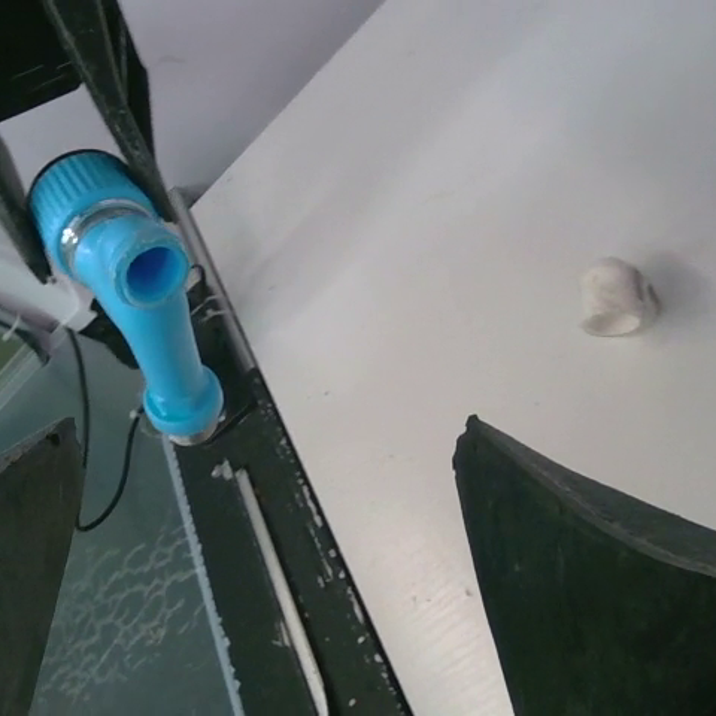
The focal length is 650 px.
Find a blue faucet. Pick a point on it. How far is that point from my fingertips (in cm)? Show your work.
Where the fingertips would meet: pixel (270, 431), depth ~ 14.9 cm
Blue faucet: pixel (111, 245), depth ~ 18.0 cm
Ahead = object depth - fingertip depth = 18.0 - 14.9 = 3.1 cm
Right of the fingertips ~ -4.5 cm
Down from the fingertips ~ -4.8 cm
Total distance = sqrt(ahead**2 + right**2 + down**2) = sqrt(3.1**2 + (-4.5)**2 + (-4.8)**2) = 7.3 cm
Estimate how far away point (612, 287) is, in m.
0.36
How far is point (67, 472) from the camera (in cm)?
13.5
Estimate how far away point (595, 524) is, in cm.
8.7
